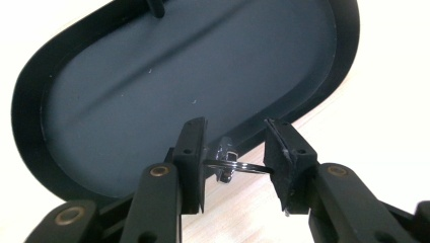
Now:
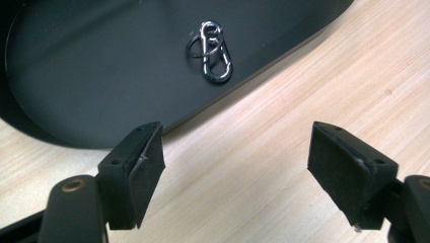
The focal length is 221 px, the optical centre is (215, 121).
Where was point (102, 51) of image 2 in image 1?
[119, 118]
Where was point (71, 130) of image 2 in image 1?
[99, 183]
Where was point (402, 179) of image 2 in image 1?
hidden
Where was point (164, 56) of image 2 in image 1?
[171, 122]
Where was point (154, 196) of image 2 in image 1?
hidden
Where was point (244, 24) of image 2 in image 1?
[242, 92]
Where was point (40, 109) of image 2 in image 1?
[73, 167]
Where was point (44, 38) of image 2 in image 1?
[70, 107]
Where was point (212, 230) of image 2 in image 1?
out of view
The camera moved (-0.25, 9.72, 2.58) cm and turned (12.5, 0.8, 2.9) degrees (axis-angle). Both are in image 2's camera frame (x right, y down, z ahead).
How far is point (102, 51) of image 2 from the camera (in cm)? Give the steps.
Same point in image 1: (119, 118)
Lens distortion: small
With the camera's turn undone = (119, 118) rotated by (-12.5, -0.8, -2.9) degrees = (114, 172)
Disparity in y = 172 - 51 = 121 px
Pixels from centre = 172 - 121 = 51 px
Depth = (focal length * move down - pixels from centre * move ahead) / disparity = (221 * 9.72 - 51 * 2.58) / 121 = (2148.12 - 131.58) / 121 = 2016.54 / 121 = 16.7 cm
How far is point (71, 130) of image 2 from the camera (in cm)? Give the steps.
Same point in image 1: (99, 183)
Lens distortion: small
With the camera's turn undone = (99, 183) rotated by (-12.5, -0.8, -2.9) degrees = (89, 247)
Disparity in y = 247 - 130 = 117 px
Pixels from centre = 247 - 121 = 126 px
Depth = (focal length * move down - pixels from centre * move ahead) / disparity = (221 * 9.72 - 126 * 2.58) / 117 = (2148.12 - 325.08) / 117 = 1823.04 / 117 = 15.6 cm
